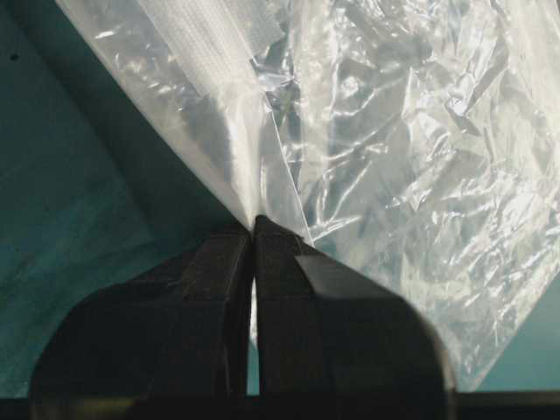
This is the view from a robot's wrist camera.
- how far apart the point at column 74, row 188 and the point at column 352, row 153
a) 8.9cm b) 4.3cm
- a
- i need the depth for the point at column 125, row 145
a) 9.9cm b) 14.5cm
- b
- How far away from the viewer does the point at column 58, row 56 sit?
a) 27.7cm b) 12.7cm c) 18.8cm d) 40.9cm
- b
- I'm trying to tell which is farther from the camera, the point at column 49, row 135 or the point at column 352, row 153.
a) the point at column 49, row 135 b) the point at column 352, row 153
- b
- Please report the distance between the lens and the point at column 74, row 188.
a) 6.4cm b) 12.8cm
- b
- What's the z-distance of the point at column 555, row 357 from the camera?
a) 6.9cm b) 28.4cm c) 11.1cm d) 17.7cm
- b
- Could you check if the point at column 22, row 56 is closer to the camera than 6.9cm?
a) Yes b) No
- b
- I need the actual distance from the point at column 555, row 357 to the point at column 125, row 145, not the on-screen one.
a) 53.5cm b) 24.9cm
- b
